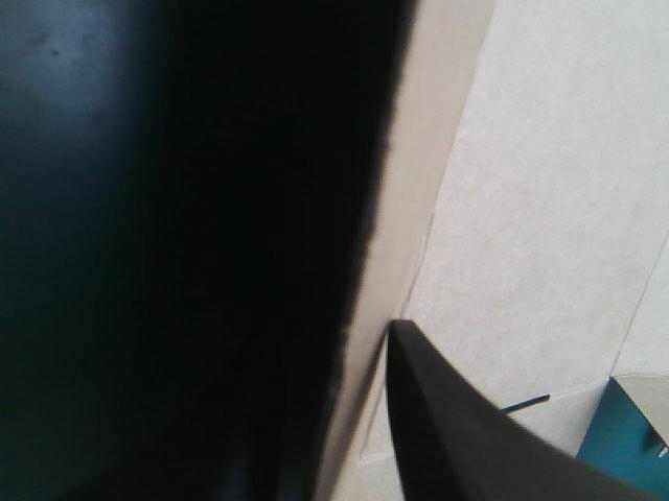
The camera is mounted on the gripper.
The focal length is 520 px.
Operator: What distance is the spot at x=220, y=359 from the camera at, in cm?
Robot: about 14 centimeters
Operator: Estimate the camera's range to the spot at x=510, y=288. (Unit: cm)
Robot: about 23 centimeters
Operator: The spot at x=574, y=291 is how far from the camera, in cm?
Robot: about 26 centimeters
Operator: What depth would a depth sensor at the camera report for the spot at x=180, y=436, in cm?
Robot: about 7 centimeters
Operator: what is distance of the spot at x=597, y=265 to the camera
(Unit: cm)
Robot: about 27 centimeters
Operator: Estimate depth: the spot at x=108, y=68. (Unit: cm)
Robot: about 10 centimeters
Operator: Estimate the distance between the camera and the spot at x=119, y=69. (Unit: cm)
Robot: about 10 centimeters
